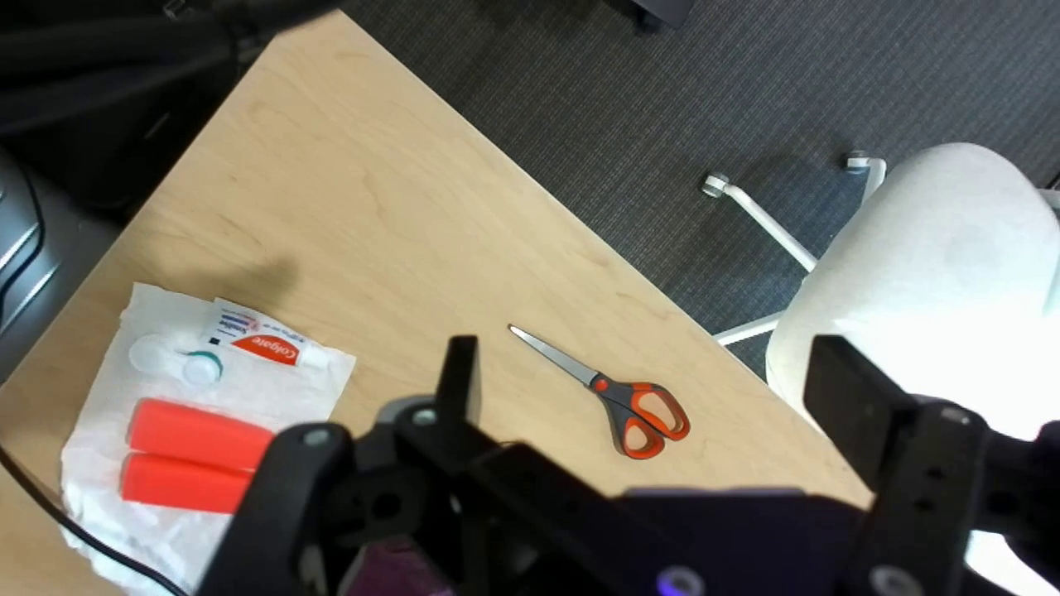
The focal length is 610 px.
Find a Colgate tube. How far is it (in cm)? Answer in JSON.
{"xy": [269, 342], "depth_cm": 48.9}
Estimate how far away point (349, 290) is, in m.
0.509
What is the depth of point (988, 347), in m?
1.015
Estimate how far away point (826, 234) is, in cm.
145.9
